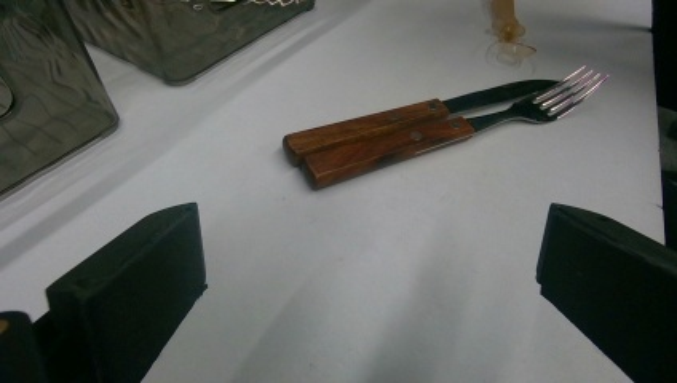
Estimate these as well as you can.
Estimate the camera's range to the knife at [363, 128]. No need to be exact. 18 centimetres
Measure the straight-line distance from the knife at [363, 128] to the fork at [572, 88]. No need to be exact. 16 centimetres
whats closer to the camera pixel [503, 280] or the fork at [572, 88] Pixel [503, 280]
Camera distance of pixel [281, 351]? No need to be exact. 12 centimetres
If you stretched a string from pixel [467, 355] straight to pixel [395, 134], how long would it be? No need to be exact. 11 centimetres
